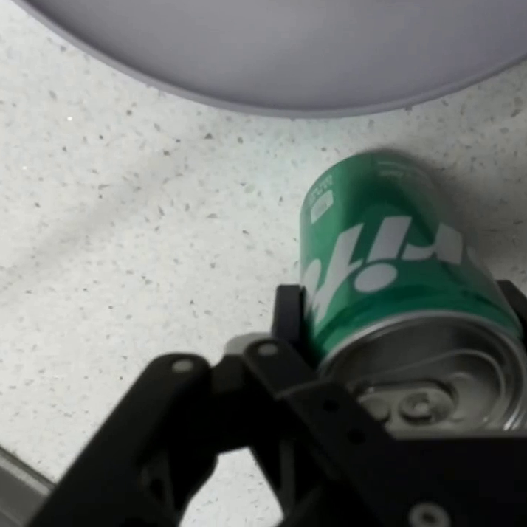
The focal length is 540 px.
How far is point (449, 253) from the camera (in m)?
0.144
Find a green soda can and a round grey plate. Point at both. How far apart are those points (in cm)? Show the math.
Green soda can: at (412, 325), depth: about 12.7 cm
Round grey plate: at (278, 55), depth: about 18.4 cm
Gap across the image: about 9.1 cm
Depth gap = 18.4 - 12.7 = 5.7 cm
Straight-line distance = sqrt(gap across the image^2 + depth gap^2) = sqrt(9.1^2 + 5.7^2) = 10.7 cm
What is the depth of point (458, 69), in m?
0.183
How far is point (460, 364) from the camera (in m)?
0.135
